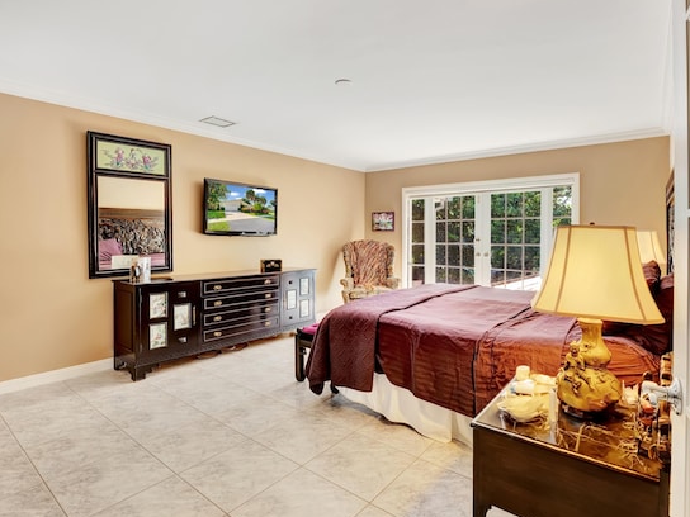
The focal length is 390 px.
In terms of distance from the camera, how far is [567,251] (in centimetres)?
128

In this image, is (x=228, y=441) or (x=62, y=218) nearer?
(x=228, y=441)

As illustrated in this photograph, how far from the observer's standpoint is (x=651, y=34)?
2254mm

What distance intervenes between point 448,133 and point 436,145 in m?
0.54

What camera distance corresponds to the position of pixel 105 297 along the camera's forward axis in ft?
12.6

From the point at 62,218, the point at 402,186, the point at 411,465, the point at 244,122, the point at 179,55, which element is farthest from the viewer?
the point at 402,186

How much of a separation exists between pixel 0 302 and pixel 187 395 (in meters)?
1.67

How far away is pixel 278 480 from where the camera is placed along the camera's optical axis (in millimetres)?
2059

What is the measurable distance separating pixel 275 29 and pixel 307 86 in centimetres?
83

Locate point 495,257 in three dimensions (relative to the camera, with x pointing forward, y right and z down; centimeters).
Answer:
(531, 209, -1)

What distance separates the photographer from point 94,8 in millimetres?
2179

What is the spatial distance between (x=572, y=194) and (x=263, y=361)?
405 centimetres

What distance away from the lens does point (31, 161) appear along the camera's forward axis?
3.36 meters

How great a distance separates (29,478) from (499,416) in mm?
2399

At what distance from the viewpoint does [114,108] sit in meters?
3.77

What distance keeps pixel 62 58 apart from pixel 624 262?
3.54 meters

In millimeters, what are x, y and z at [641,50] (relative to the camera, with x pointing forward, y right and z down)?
(2428, 1910, -1343)

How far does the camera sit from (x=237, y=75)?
9.86ft

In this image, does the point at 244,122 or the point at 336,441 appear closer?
the point at 336,441

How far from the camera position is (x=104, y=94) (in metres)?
3.47

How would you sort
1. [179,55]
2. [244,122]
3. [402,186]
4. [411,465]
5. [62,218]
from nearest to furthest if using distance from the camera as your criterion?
[411,465]
[179,55]
[62,218]
[244,122]
[402,186]

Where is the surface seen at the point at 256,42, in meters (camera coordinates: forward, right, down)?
(2.49, -0.55, -1.36)
